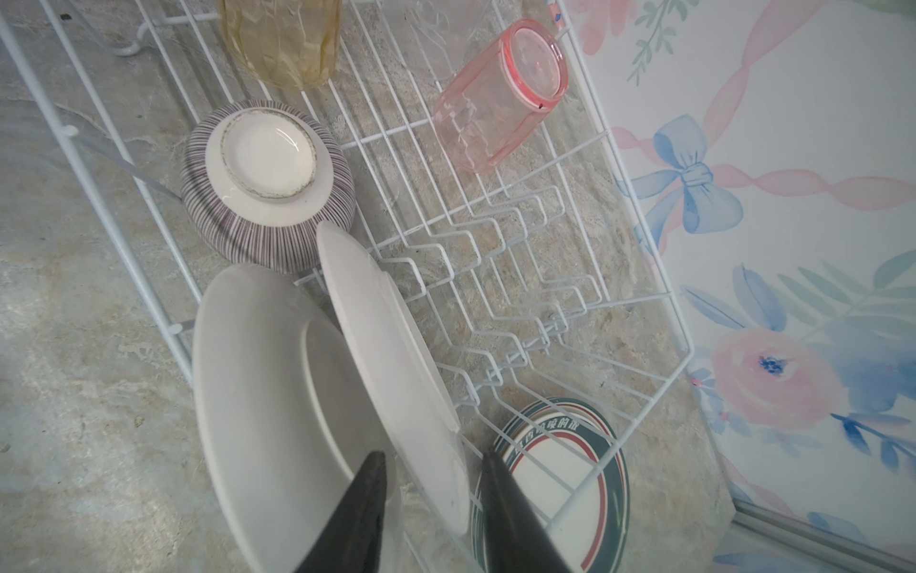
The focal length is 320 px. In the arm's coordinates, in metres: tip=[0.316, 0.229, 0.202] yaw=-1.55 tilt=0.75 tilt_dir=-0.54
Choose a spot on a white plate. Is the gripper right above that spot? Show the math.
White plate: pixel (287, 420)
Where the gripper would land: (408, 452)
Gap right in the image ≈ -0.037 m
Gap up in the image ≈ 0.009 m
Image right, in the arm's axes = (cos(yaw), sin(yaw)) = (cos(-1.55), sin(-1.55)) = (0.021, -1.000)
Image up, in the arm's axes = (-sin(yaw), cos(yaw)) = (1.000, 0.021)
Move = gap right × image right + gap up × image up = -0.037 × (0.021, -1.000) + 0.009 × (1.000, 0.021) = (0.008, 0.037) m
Target = tip + move = (0.316, 0.229) + (0.008, 0.037) = (0.324, 0.266) m
Length of the move = √(0.008² + 0.037²) = 0.038 m
Lined up (within 0.02 m)? 0.038 ≥ 0.02, so no
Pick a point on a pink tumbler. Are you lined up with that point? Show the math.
Pink tumbler: pixel (501, 96)
Where the gripper would land: (408, 452)
Gap right in the image ≈ 0.103 m
Gap up in the image ≈ 0.207 m
Image right, in the arm's axes = (cos(yaw), sin(yaw)) = (cos(-1.55), sin(-1.55)) = (0.021, -1.000)
Image up, in the arm's axes = (-sin(yaw), cos(yaw)) = (1.000, 0.021)
Move = gap right × image right + gap up × image up = 0.103 × (0.021, -1.000) + 0.207 × (1.000, 0.021) = (0.209, -0.099) m
Target = tip + move = (0.316, 0.229) + (0.209, -0.099) = (0.525, 0.130) m
Length of the move = √(0.209² + (-0.099)²) = 0.231 m
Lined up (within 0.02 m)? 0.231 ≥ 0.02, so no
